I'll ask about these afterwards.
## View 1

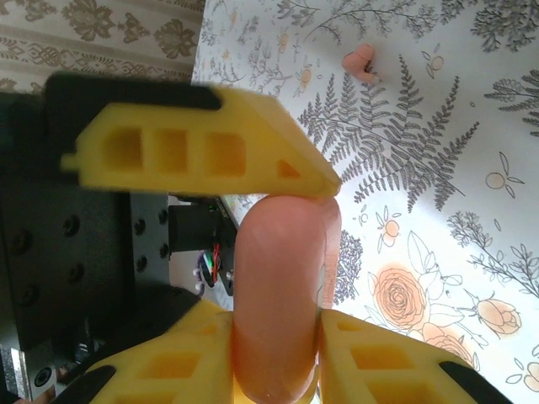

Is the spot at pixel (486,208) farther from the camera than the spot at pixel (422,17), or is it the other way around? The spot at pixel (422,17).
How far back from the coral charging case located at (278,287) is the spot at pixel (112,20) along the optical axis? 46.1 cm.
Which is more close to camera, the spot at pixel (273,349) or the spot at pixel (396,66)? The spot at pixel (273,349).
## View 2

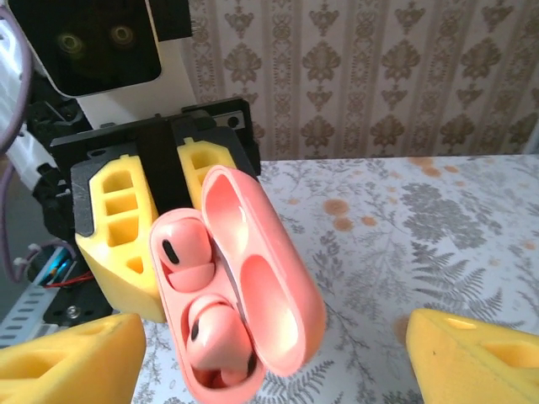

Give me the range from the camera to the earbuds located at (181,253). 9.1 cm.
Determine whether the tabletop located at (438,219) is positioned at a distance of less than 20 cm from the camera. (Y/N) N.
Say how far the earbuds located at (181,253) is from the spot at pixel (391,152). 67.9 cm.
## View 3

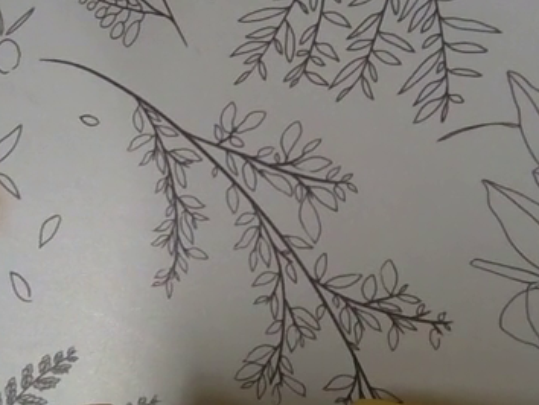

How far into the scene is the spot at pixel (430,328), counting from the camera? 9.5 cm.
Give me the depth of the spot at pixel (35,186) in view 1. 9.0 cm.
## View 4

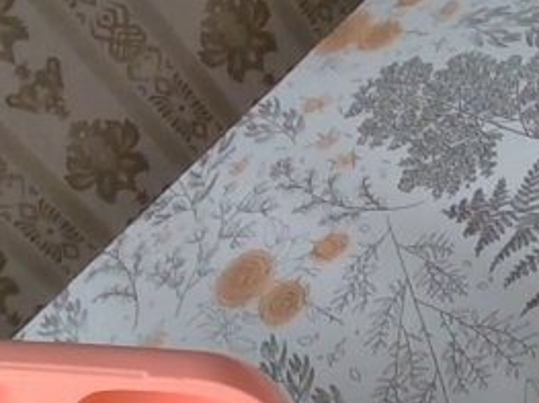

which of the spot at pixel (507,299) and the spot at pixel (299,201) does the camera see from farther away The spot at pixel (299,201).
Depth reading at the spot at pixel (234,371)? 9.3 cm.
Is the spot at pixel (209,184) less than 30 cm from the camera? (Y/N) N.
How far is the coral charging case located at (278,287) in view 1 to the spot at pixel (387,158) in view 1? 16.5 cm.
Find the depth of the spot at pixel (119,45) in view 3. 11.0 cm.
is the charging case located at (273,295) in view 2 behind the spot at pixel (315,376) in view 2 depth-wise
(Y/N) N.
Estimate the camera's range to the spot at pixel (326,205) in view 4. 45.4 cm.
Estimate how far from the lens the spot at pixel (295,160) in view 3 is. 10.1 cm.
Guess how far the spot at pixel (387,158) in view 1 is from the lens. 21.4 cm.
